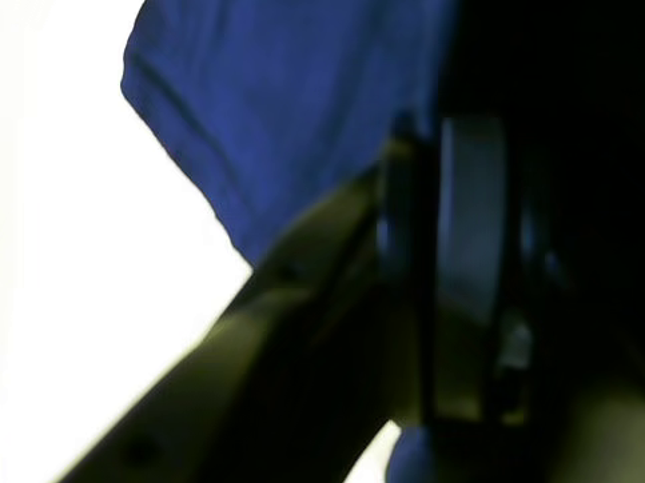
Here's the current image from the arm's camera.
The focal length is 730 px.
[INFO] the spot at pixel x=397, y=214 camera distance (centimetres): 9
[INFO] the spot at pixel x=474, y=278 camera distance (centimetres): 9
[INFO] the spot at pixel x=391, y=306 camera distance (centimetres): 9
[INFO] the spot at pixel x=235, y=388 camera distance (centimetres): 7
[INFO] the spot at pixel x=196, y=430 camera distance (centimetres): 7
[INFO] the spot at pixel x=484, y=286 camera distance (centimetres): 9
